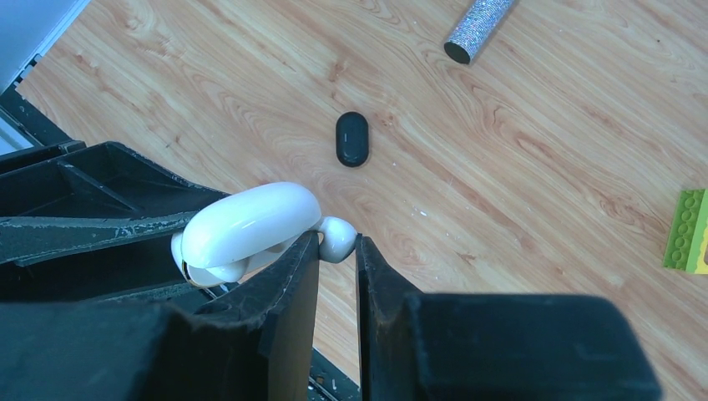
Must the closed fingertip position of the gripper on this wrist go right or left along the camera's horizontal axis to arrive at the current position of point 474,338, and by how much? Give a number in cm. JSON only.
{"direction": "right", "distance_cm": 1.7}

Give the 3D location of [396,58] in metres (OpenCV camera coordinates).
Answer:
(0.059, -0.177, 0.452)

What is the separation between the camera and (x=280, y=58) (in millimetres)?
459

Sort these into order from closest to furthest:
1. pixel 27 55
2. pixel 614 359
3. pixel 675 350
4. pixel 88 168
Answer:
1. pixel 614 359
2. pixel 88 168
3. pixel 675 350
4. pixel 27 55

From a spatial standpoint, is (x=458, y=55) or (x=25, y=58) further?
(x=25, y=58)

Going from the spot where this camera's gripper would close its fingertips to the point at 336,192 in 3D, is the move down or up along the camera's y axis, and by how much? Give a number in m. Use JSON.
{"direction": "up", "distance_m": 0.025}

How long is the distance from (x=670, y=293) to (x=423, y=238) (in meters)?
0.297

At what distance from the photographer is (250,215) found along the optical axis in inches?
4.73

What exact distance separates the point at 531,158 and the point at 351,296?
42.6 centimetres

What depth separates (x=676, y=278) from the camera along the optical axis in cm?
42.2

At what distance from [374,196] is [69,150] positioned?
1.057 ft

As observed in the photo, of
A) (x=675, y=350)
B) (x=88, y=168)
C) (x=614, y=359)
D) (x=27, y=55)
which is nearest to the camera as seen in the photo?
(x=614, y=359)

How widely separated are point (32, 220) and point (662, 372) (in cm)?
59.1

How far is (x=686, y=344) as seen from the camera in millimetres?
417

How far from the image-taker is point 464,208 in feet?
1.435

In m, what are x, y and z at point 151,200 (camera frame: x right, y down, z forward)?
(-0.082, 0.001, 0.147)

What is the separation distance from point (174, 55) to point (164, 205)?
40.5 centimetres

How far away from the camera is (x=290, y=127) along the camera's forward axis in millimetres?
453

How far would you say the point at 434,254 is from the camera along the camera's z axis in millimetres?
435

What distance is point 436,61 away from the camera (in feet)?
1.476

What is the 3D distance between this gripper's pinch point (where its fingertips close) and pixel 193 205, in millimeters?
59

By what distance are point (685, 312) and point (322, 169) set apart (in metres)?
0.464

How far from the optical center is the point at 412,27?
1.489 ft

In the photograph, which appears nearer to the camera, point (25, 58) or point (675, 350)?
point (675, 350)

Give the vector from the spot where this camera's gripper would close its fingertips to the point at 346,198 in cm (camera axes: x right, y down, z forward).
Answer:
(0.2, -1.8, 29.5)

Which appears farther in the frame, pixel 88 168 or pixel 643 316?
pixel 643 316

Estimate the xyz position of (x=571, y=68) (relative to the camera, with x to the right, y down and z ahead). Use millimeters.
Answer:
(275, -161, 442)
